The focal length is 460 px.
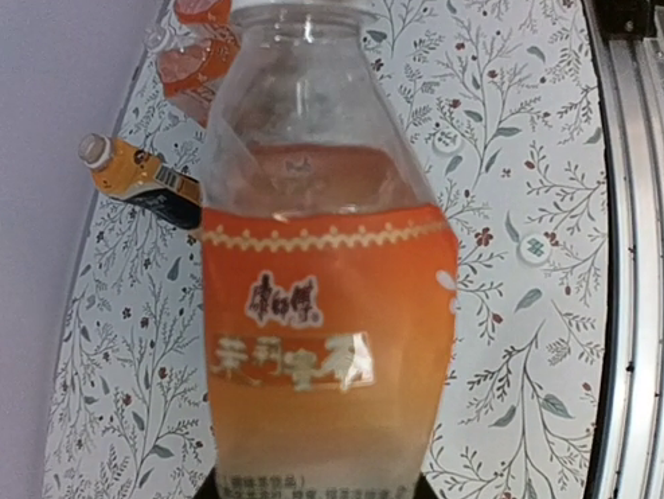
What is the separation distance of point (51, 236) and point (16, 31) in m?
0.326

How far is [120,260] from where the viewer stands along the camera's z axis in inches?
23.93

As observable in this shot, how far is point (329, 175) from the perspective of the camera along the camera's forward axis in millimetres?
65

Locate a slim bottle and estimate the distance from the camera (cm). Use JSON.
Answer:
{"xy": [144, 180], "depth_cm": 39.5}

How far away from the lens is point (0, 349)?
1.758 feet

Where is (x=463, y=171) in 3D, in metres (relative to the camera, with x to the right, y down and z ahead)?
(0.133, -0.078, 0.447)

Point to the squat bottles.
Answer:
(198,36)

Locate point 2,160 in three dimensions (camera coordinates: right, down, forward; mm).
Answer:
(-474, -125, 532)

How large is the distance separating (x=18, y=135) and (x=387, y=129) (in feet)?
2.251

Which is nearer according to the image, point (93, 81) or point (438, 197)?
point (438, 197)

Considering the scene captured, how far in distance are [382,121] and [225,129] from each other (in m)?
0.026

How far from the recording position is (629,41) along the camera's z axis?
1.319 feet

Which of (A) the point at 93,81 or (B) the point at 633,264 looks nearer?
(B) the point at 633,264

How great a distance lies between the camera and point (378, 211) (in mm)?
63

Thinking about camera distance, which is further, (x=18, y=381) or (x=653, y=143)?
(x=18, y=381)

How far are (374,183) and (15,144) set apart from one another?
0.690 metres

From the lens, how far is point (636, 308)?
0.347m

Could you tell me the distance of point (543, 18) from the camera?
1.484 ft

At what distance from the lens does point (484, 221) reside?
42.5cm
